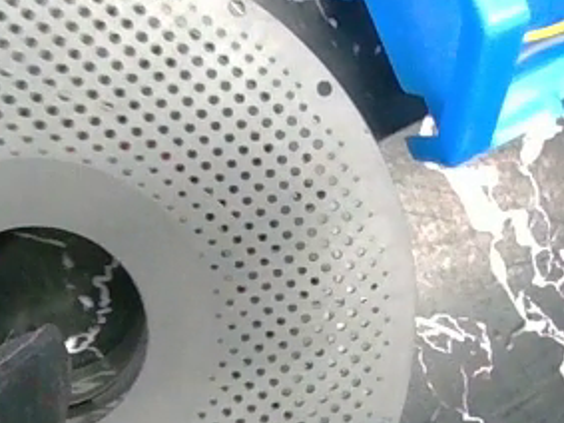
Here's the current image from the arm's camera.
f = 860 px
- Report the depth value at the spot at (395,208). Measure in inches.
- 9.1 in
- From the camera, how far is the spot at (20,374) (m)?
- 0.129 m
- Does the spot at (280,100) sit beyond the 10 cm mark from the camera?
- yes
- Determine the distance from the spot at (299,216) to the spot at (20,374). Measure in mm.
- 108 mm
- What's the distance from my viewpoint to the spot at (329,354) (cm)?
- 23.0 cm
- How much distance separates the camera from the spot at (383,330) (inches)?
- 9.2 in
